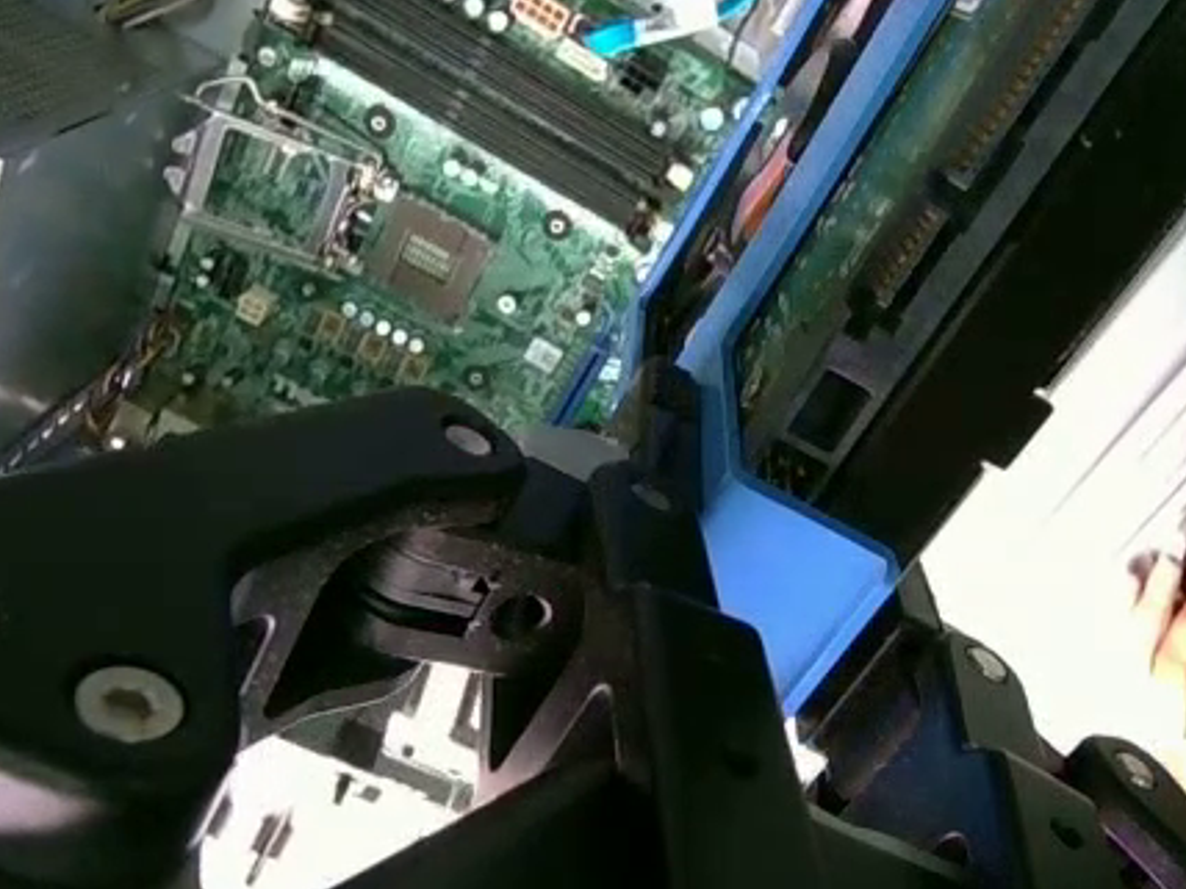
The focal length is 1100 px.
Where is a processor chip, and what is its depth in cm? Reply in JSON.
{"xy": [428, 256], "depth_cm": 43.2}
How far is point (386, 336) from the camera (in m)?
0.447
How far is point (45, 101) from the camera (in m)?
0.313
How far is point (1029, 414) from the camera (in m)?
0.128
